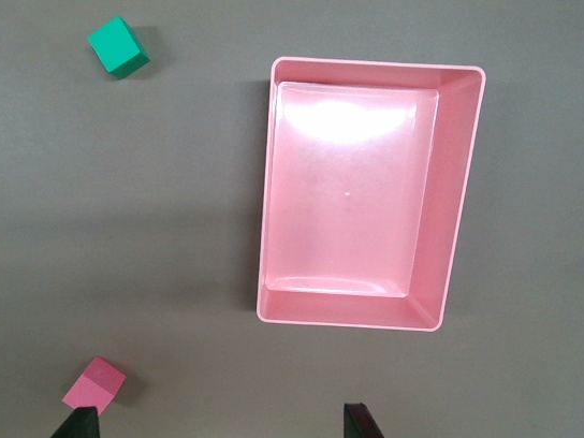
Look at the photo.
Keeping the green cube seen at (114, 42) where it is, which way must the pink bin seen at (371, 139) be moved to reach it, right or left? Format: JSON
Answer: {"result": "left"}
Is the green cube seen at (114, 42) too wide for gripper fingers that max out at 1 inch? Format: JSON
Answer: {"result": true}
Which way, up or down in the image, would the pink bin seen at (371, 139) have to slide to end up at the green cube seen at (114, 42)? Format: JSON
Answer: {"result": "up"}
